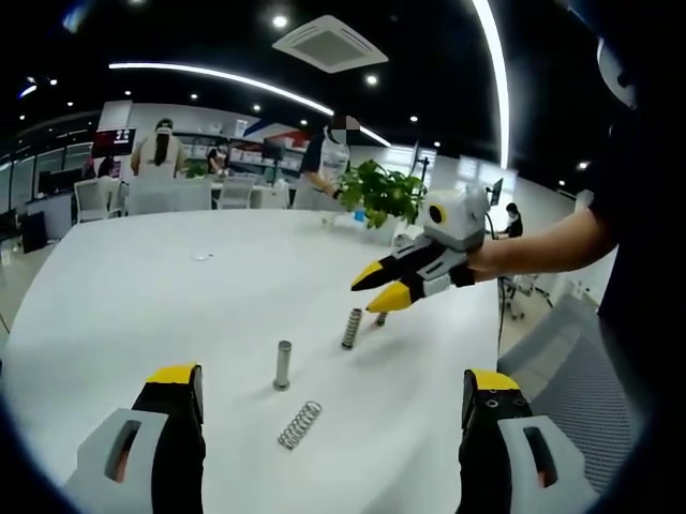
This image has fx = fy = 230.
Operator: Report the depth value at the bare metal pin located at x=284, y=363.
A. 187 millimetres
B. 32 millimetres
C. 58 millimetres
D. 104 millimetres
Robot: A. 187 millimetres
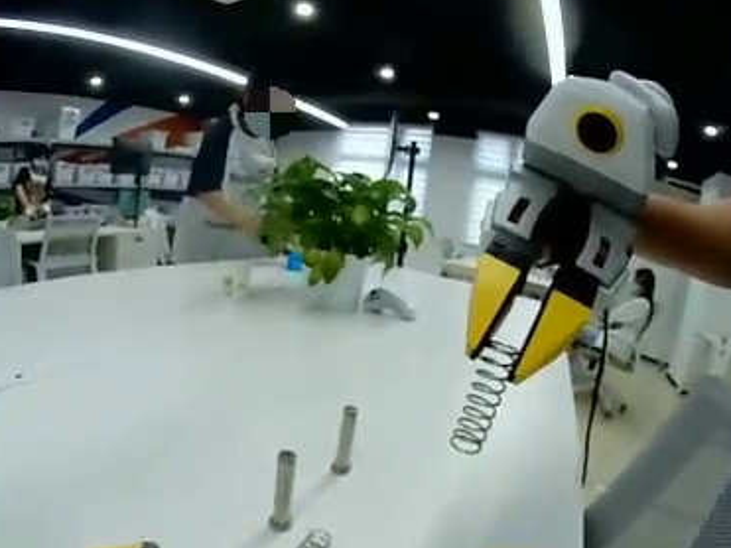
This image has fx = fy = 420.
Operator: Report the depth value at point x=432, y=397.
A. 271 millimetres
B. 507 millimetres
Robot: B. 507 millimetres
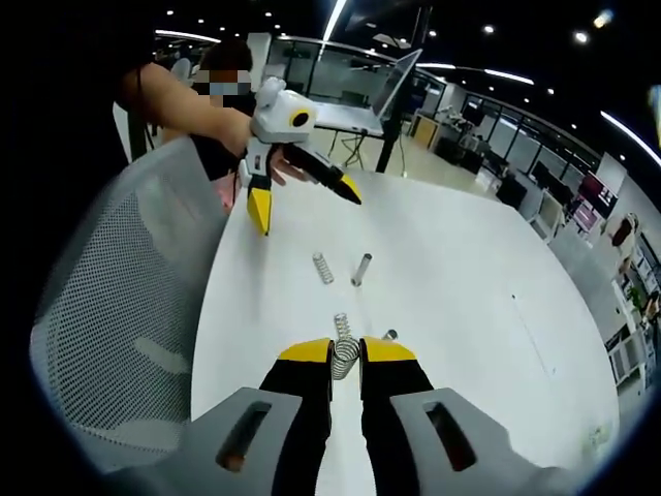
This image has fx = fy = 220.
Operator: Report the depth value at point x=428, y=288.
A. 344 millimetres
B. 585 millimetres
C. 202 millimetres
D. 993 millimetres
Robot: A. 344 millimetres
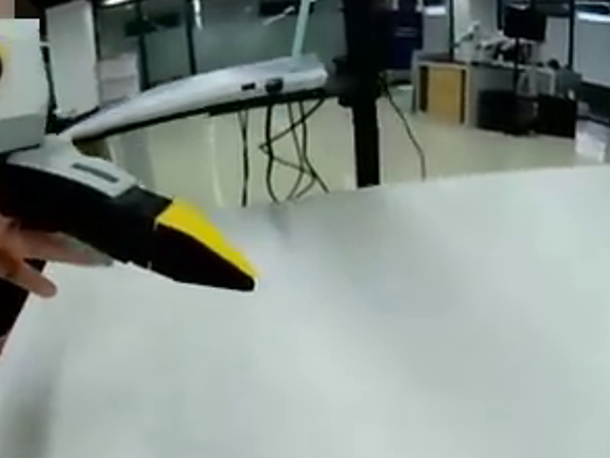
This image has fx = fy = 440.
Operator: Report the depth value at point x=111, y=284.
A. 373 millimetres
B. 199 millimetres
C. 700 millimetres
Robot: A. 373 millimetres
